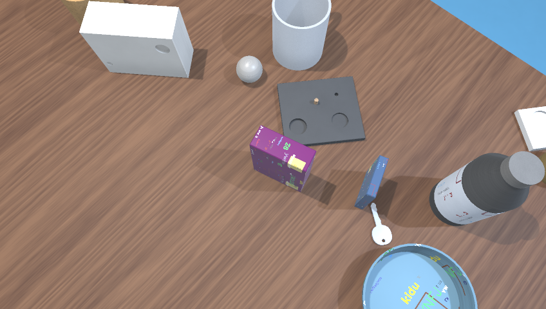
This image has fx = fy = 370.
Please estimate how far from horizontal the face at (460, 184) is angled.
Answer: 90 degrees
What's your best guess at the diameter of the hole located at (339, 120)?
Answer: 2.1 centimeters
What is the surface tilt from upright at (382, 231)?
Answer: 90 degrees
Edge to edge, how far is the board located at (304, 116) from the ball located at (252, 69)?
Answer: 2.4 centimeters
